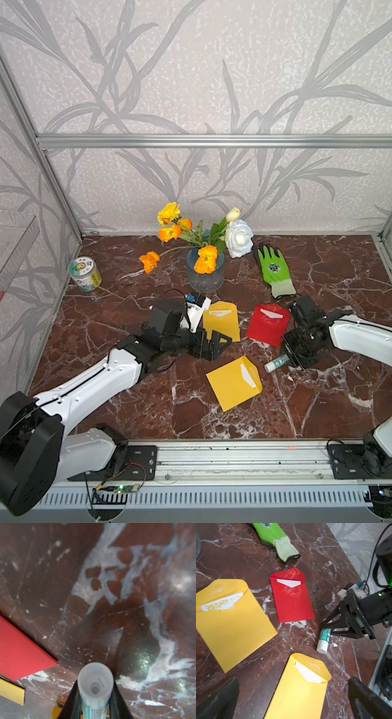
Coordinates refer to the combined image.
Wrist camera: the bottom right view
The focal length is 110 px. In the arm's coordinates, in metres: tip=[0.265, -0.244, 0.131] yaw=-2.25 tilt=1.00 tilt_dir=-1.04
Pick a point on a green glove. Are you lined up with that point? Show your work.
Green glove: pixel (277, 538)
Spot straight below the gripper: (259, 679)
Offset right in the image: about 0.004 m
Offset up in the image: about 0.347 m
Image right, in the arm's axes = (cos(yaw), sin(yaw)) = (cos(-2.25), sin(-2.25)) = (-0.628, -0.778)
Image up, in the arm's axes = (-sin(yaw), cos(yaw)) = (0.778, -0.628)
Move = offset right * image right + offset up * image up = 0.004 * (-0.628, -0.778) + 0.347 * (0.778, -0.628) = (0.267, -0.221) m
Goal = tip + move = (0.265, -0.244) + (0.267, -0.221) = (0.532, -0.465) m
Distance to move = sqrt(0.267^2 + (-0.221)^2) = 0.347 m
Lined up (within 0.02 m)? 0.347 >= 0.02, so no
